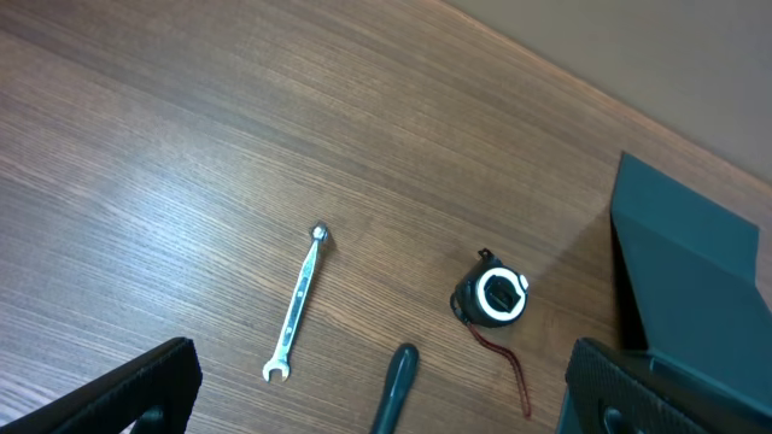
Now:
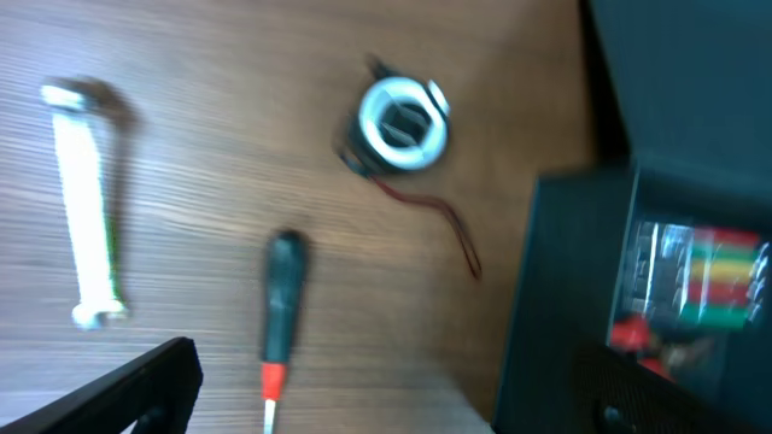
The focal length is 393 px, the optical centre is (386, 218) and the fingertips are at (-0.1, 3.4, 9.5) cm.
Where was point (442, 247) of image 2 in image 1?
[505, 388]
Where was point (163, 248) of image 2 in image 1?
[325, 336]
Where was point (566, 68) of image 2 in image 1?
[602, 283]
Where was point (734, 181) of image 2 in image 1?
[721, 386]
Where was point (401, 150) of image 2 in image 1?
[498, 312]
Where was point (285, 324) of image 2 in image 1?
[393, 414]
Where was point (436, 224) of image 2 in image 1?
[504, 369]
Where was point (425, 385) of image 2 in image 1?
out of view
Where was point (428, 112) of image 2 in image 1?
[518, 293]
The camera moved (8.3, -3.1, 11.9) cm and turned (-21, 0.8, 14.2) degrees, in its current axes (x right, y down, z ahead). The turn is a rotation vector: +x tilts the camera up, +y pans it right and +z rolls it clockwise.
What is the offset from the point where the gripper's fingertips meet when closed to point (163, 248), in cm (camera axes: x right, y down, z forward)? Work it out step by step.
Match in image 1: (325, 336)
Lens distortion: small
Without the rotation = (325, 336) rotated by (21, -0.8, -14.2) degrees = (334, 201)
Shift in x = 334 - 163 = 171 px
Pixels from centre = 334 - 386 = -52 px
Depth = (focal length · move right - pixels from centre · move ahead) / shift = (393 · 8.3 - (-52) · 11.9) / 171 = (3261.9 - (-618.8)) / 171 = 3880.7 / 171 = 22.7 cm
Right of the camera = (x - centre x) · depth / focal length = (163 - 386) · 22.7 / 393 = -12.9 cm
Down from the camera = (y - centre y) · depth / focal length = (248 - 218) · 22.7 / 393 = 1.7 cm
From the fingertips = (right, down, depth) - fingertips = (-12.9, 1.7, 22.7) - (-0.1, 3.4, 9.5) = (-12.8, -1.7, 13.2) cm
Would closing now pinch that exact spot? no
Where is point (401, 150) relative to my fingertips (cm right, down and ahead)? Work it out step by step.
Match in image 1: (498, 312)
Lens distortion: small
Without the rotation = (498, 312) rotated by (21, -0.8, -14.2) degrees = (493, 138)
Shift in x = 493 - 401 = 92 px
Pixels from centre = 493 - 386 = 107 px
Depth = (focal length · move right - pixels from centre · move ahead) / shift = (393 · 8.3 - 107 · 11.9) / 92 = (3261.9 - 1273.3) / 92 = 1988.6 / 92 = 21.6 cm
Right of the camera = (x - centre x) · depth / focal length = (401 - 386) · 21.6 / 393 = 0.8 cm
Down from the camera = (y - centre y) · depth / focal length = (150 - 218) · 21.6 / 393 = -3.7 cm
From the fingertips = (right, down, depth) - fingertips = (0.8, -3.7, 21.6) - (-0.1, 3.4, 9.5) = (0.9, -7.1, 12.1) cm
Would closing now pinch that exact spot? no
